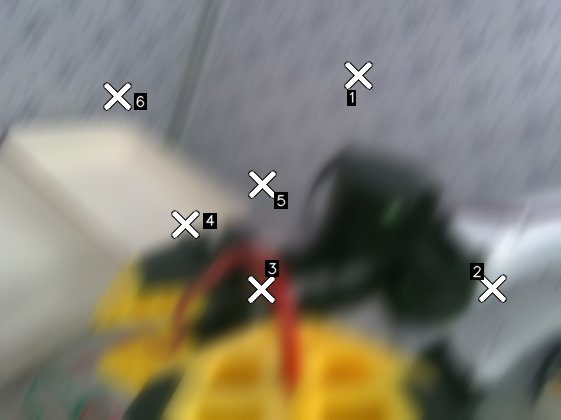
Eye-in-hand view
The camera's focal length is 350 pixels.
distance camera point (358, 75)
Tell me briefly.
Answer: Point (358, 75) is at a depth of 71.0 cm.
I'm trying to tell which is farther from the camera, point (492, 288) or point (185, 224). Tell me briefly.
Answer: Of point (492, 288) and point (185, 224), the more distant from the viewpoint is point (185, 224).
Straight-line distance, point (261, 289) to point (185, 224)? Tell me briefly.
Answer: The Euclidean distance from point (261, 289) to point (185, 224) measures 49.2 cm.
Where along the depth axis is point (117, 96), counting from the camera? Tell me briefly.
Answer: From where the picture was taken, point (117, 96) is about 72.3 cm away.
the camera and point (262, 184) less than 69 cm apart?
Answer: no
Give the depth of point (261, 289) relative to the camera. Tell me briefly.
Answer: The z-distance from the camera to point (261, 289) is 20.4 cm.
